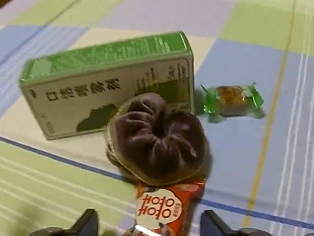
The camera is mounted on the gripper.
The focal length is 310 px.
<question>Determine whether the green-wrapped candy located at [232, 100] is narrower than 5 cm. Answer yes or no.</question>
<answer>Yes</answer>
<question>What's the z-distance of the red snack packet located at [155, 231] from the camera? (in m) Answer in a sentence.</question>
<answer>From the viewpoint of this photo, the red snack packet located at [155, 231] is 0.156 m away.</answer>
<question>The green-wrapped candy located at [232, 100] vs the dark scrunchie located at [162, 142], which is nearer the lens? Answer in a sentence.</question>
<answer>The green-wrapped candy located at [232, 100] and the dark scrunchie located at [162, 142] differ in depth, and the closer of them is the dark scrunchie.</answer>
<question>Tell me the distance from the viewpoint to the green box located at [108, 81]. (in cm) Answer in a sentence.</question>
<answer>The green box located at [108, 81] has a depth from the camera of 19.7 cm.</answer>
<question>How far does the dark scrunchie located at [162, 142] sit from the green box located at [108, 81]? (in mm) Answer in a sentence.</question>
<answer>As the crow flies, the green box located at [108, 81] to the dark scrunchie located at [162, 142] is 57 mm.</answer>
